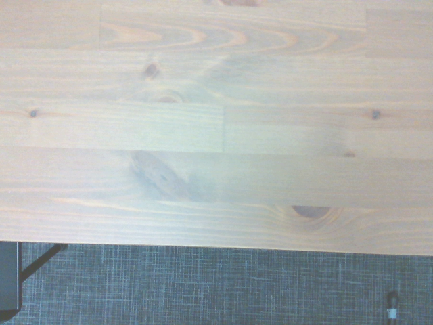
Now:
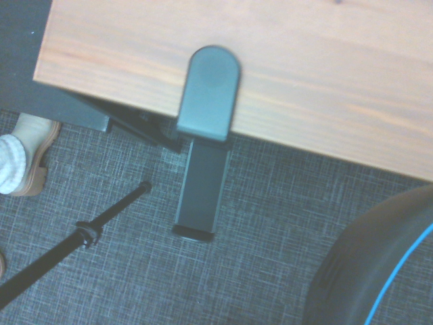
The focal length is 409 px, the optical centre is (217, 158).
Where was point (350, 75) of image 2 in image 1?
[51, 176]
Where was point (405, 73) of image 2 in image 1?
[93, 165]
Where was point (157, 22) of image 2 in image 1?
out of view
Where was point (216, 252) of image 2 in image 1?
[141, 288]
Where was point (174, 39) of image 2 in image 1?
out of view
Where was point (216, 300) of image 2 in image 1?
out of view
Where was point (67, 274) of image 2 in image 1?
out of view
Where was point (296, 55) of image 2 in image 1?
[7, 170]
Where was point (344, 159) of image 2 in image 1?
[59, 242]
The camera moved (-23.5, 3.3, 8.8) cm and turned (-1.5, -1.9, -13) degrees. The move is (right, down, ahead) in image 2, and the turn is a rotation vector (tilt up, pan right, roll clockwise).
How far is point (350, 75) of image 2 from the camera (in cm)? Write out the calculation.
Match in image 1: (51, 176)
Lens distortion: small
With the camera's turn undone = (51, 176) rotated by (1.5, 1.9, 13) degrees = (68, 129)
Shift in x = 68 − 350 = -282 px
Pixels from centre = 68 − 217 = -149 px
Depth = (focal length × move right − pixels from centre × move ahead) / shift = (409 × (-23.5) − (-149) × 8.8) / (-282) = (-9611.5 − (-1311.2)) / (-282) = -8300.3 / (-282) = 29.4 cm
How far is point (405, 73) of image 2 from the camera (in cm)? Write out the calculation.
Match in image 1: (93, 165)
Lens distortion: small
With the camera's turn undone = (93, 165) rotated by (1.5, 1.9, 13) degrees = (110, 128)
Shift in x = 110 − 405 = -295 px
Pixels from centre = 110 − 217 = -107 px
Depth = (focal length × move right − pixels from centre × move ahead) / shift = (409 × (-23.5) − (-107) × 8.8) / (-295) = (-9611.5 − (-941.6)) / (-295) = -8669.9 / (-295) = 29.4 cm
